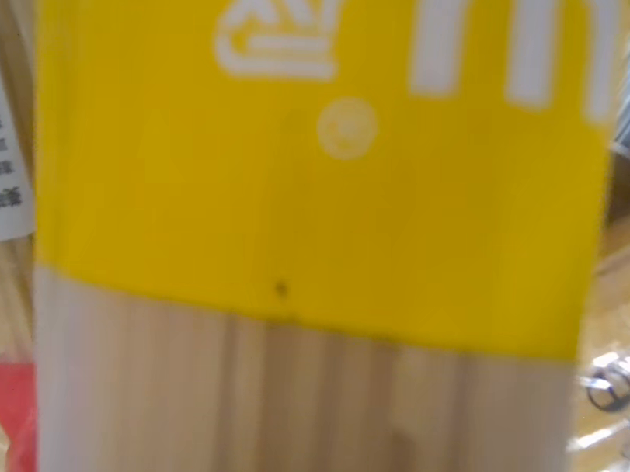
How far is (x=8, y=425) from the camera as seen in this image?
13.1 cm

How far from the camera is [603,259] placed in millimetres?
135

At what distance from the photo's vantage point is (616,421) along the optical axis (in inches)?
5.26

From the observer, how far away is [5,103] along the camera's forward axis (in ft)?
0.34

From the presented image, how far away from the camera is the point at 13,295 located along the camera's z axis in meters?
0.12
